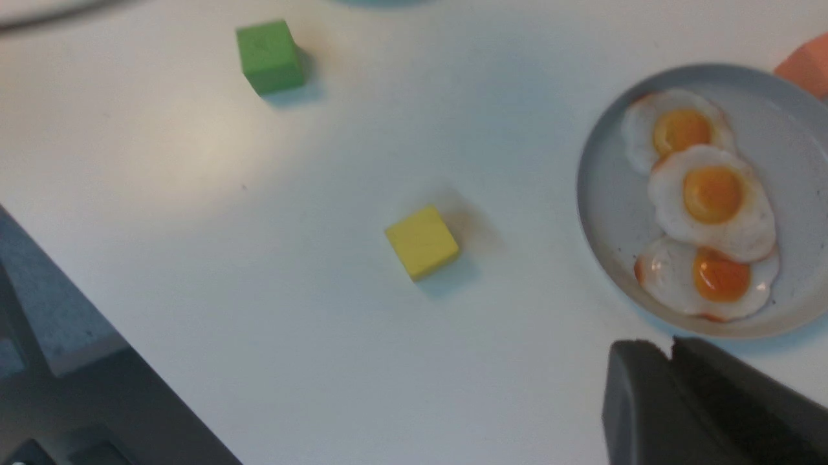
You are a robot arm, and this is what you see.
**Question:** If the picture were gradually cropped from its left side, which of the green cube seen at column 272, row 66 or the orange block seen at column 803, row 68 would survive longer?
A) the orange block B) the green cube
**Answer:** A) the orange block

**Question:** Which side edge, right or left, could the grey plate seen at column 777, row 117 reach only after the longer sideways trip?
A) right B) left
**Answer:** B) left

**Question:** If you sort the orange block seen at column 803, row 68 and the green cube seen at column 272, row 66 by negative x ascending, which is at index 0, the orange block seen at column 803, row 68 or the green cube seen at column 272, row 66?
A) the orange block B) the green cube
**Answer:** A) the orange block

